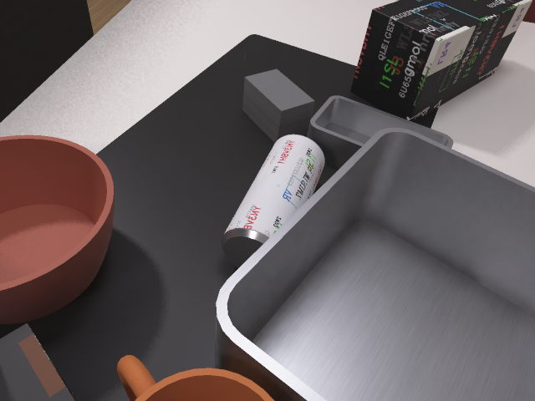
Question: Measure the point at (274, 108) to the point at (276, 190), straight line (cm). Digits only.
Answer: 13.6

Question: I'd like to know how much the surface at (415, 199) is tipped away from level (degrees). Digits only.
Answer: 90

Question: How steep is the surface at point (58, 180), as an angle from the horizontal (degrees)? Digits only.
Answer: 73

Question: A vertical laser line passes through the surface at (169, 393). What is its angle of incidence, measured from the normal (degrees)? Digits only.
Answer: 90

